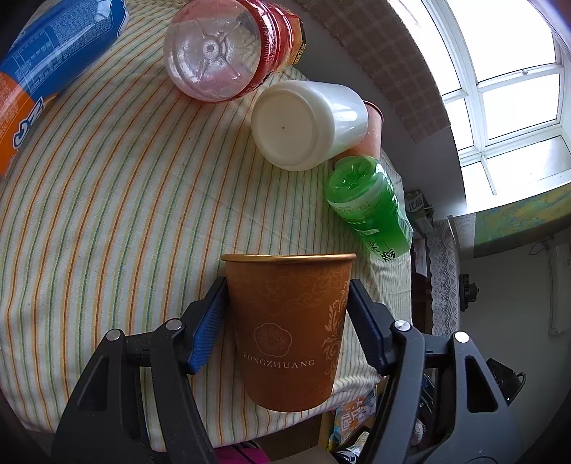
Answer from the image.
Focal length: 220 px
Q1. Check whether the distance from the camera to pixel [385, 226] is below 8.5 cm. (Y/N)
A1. N.

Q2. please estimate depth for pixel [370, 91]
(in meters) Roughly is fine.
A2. 0.37

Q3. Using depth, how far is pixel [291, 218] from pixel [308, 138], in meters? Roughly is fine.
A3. 0.07

